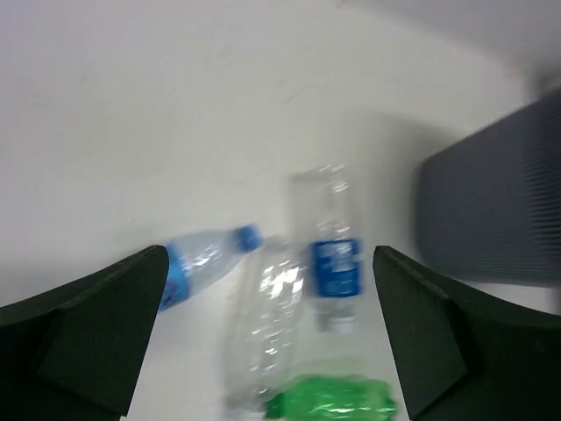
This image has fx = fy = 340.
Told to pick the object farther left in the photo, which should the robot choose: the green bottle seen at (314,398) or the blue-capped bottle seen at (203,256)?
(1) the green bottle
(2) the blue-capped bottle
2

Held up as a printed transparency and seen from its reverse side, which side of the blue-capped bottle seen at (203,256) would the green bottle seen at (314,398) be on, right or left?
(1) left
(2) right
1

